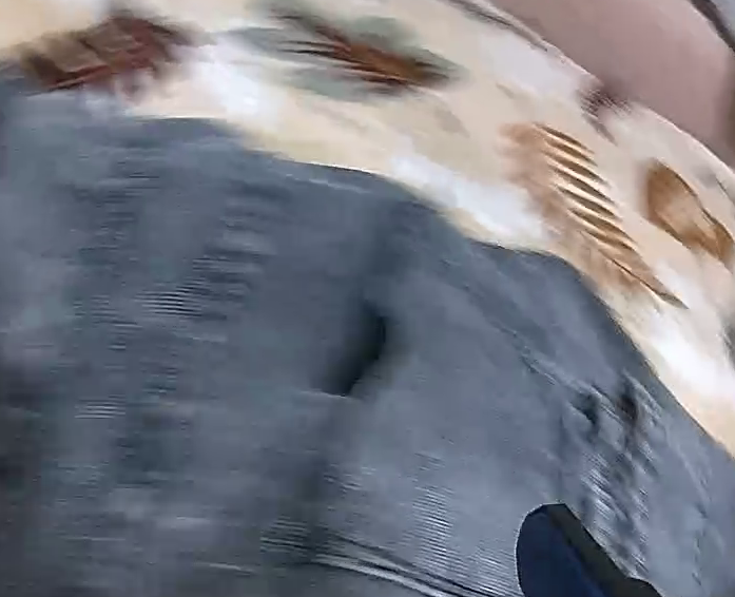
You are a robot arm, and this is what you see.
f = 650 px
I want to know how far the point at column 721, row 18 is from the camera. Estimated at 58.2 centimeters.
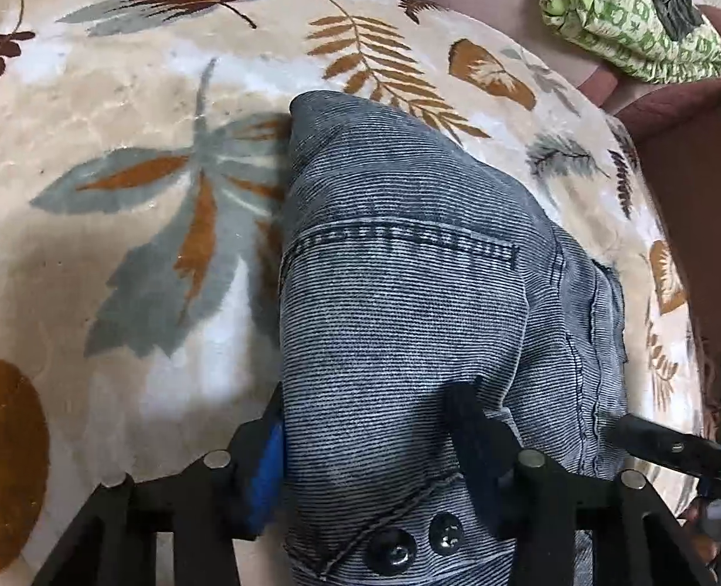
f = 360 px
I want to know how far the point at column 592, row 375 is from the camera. Estimated at 14.5 centimeters.
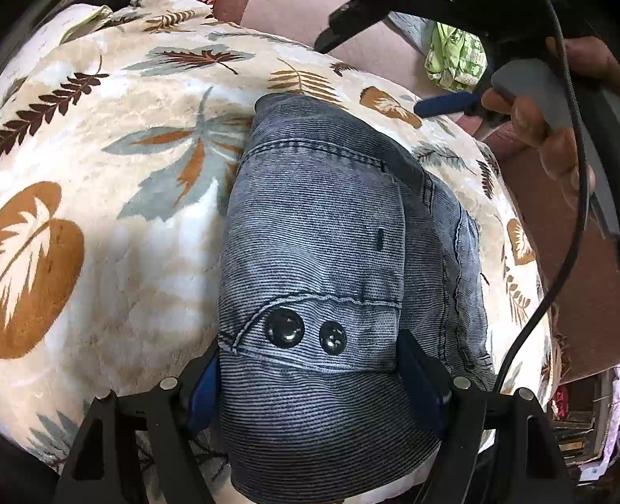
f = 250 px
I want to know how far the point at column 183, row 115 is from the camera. Estimated at 16.0 centimeters.
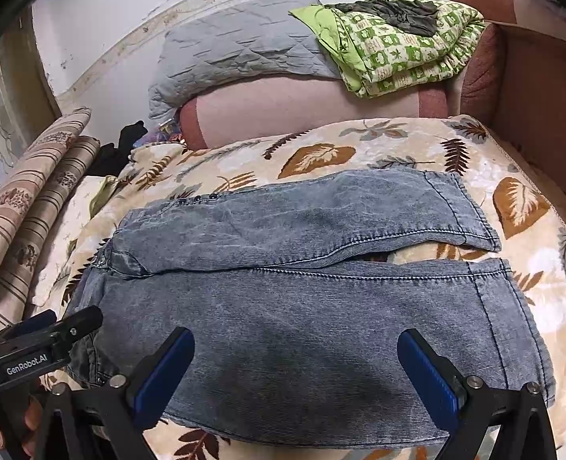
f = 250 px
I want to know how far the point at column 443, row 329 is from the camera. Estimated at 16.2 centimeters.
